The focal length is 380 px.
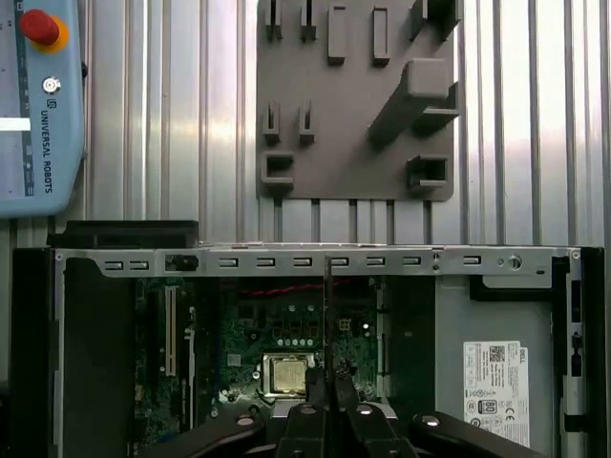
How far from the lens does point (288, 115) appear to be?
1.290 ft

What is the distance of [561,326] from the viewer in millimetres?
237

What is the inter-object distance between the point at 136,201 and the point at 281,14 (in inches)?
9.68

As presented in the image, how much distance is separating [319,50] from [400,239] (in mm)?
216

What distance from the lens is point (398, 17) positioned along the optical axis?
398 millimetres

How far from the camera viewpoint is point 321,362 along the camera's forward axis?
1.227 ft

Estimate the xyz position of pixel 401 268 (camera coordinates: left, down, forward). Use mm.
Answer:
(-59, 21, 230)

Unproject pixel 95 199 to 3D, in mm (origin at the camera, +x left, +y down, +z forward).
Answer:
(218, -36, 393)

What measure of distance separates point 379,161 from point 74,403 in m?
0.334

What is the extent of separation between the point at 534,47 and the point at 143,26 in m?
0.422

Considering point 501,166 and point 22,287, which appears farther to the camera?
point 501,166

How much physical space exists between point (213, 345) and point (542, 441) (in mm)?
268

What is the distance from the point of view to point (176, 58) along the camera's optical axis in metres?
0.398

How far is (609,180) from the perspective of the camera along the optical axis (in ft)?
1.330

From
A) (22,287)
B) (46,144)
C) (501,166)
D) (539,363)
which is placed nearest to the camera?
(22,287)

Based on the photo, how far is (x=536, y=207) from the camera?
40.1 centimetres

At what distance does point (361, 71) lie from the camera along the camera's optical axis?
0.395m

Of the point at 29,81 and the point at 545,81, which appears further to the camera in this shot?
the point at 545,81

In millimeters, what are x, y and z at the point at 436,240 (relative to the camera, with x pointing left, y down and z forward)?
(-140, 7, 399)

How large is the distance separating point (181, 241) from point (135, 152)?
0.655 feet

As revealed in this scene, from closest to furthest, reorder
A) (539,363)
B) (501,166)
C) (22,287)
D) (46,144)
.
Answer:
(22,287) → (539,363) → (46,144) → (501,166)

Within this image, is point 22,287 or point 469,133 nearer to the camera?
point 22,287

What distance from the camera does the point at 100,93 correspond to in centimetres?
39.5
